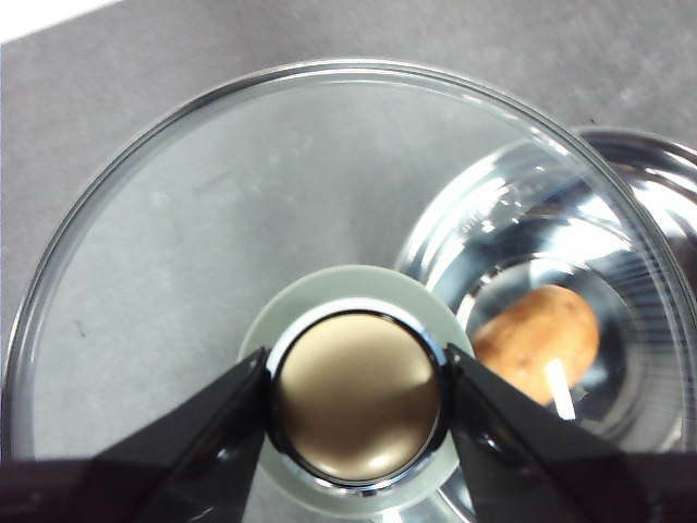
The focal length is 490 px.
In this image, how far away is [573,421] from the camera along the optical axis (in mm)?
300

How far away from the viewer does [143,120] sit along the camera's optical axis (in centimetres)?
45.6

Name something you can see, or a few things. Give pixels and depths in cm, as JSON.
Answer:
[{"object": "orange-brown potato", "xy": [539, 340], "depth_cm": 30.1}]

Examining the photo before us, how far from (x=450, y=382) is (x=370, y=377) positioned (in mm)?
20

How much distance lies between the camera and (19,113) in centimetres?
45.9

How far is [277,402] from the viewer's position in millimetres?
110

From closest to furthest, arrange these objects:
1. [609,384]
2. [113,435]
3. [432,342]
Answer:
[432,342] < [609,384] < [113,435]

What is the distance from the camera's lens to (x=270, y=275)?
0.421 metres

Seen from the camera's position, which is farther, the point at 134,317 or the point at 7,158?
the point at 7,158

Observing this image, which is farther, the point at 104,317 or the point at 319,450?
the point at 104,317

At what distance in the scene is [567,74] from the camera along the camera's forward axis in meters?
0.448

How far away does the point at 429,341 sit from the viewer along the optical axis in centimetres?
11.1

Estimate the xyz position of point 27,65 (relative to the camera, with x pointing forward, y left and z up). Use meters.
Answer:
(0.470, 0.313, 0.187)

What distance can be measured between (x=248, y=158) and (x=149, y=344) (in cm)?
18.1

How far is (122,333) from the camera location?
0.411 m

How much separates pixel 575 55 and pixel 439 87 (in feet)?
1.146

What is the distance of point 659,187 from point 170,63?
42.1 cm

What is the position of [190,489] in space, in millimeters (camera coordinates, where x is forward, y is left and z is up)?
(78, 26, -36)
